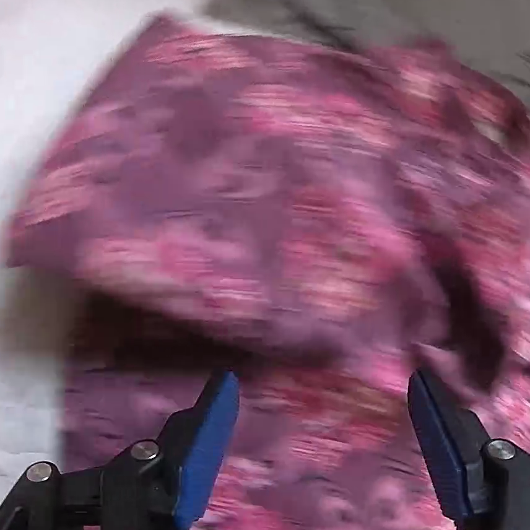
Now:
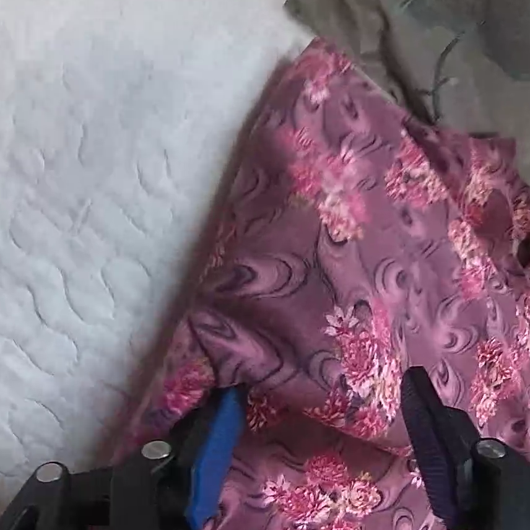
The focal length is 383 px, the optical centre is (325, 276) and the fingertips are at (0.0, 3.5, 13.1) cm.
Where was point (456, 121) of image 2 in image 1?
[381, 41]
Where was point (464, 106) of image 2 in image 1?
[383, 25]
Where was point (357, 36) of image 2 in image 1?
[267, 9]
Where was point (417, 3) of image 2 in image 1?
out of view
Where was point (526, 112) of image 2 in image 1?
[443, 8]
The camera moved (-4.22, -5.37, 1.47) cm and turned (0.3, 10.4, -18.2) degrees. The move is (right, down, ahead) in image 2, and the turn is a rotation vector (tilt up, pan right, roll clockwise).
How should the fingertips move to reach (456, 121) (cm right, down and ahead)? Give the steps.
In image 1: (381, 41)
Lens distortion: too large to triangulate
Depth: about 25.2 cm
Right of the camera: about 9.5 cm
Down from the camera: about -11.4 cm
Offset = (right, down, depth) - fingertips = (9.5, -11.4, 25.2) - (0.0, 3.5, 13.1) = (9.5, -14.9, 12.1) cm
Is that point where the fingertips would close? no
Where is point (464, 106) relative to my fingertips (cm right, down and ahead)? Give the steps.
In image 1: (383, 25)
Lens distortion: too large to triangulate
Depth: about 24.6 cm
Right of the camera: about 10.1 cm
Down from the camera: about -12.4 cm
Offset = (right, down, depth) - fingertips = (10.1, -12.4, 24.6) - (0.0, 3.5, 13.1) = (10.1, -15.9, 11.5) cm
Is that point where the fingertips would close? no
